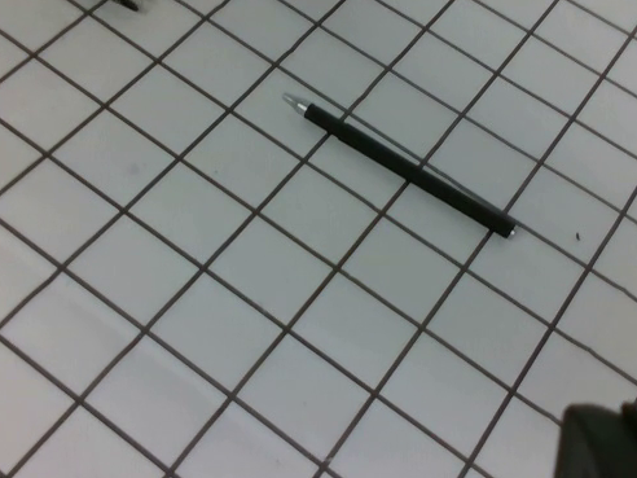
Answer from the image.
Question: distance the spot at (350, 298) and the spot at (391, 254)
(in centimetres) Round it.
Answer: Roughly 3 centimetres.

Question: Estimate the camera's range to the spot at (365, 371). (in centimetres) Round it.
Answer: Roughly 36 centimetres.

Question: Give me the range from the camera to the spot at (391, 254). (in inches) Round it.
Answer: Roughly 16 inches.

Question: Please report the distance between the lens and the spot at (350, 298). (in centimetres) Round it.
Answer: Roughly 38 centimetres.

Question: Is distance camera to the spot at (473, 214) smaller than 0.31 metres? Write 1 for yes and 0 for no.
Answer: 0

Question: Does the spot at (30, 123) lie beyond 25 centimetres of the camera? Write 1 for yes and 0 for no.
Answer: 1

